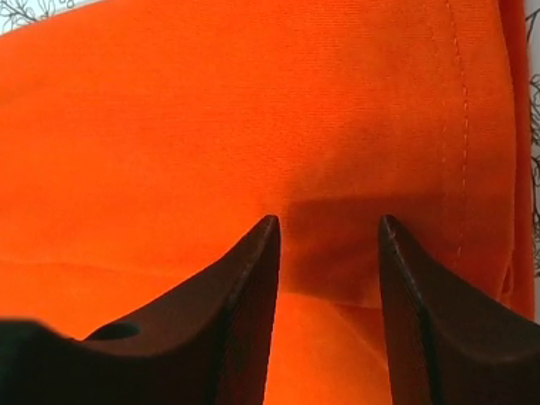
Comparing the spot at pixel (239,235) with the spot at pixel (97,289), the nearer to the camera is the spot at pixel (239,235).
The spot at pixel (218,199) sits 0.176 metres from the camera.
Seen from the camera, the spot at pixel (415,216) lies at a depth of 0.143 metres.
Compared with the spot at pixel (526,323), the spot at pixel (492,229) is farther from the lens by 0.054 metres.
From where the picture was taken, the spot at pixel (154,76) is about 0.174 metres away.
